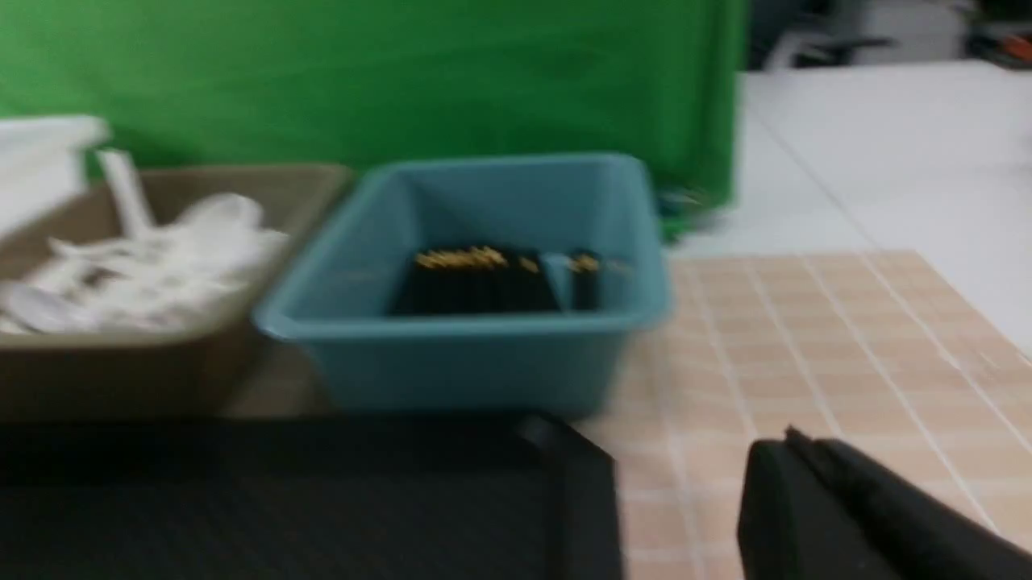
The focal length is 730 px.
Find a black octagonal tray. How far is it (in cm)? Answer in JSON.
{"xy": [282, 500], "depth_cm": 40.8}
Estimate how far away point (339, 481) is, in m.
0.421
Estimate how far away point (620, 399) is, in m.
0.484
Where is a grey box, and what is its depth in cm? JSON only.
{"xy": [122, 371], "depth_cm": 42.4}
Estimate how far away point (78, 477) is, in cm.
42.4
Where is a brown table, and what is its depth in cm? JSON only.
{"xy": [806, 347], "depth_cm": 53.1}
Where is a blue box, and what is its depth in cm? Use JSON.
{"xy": [468, 363], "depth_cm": 41.8}
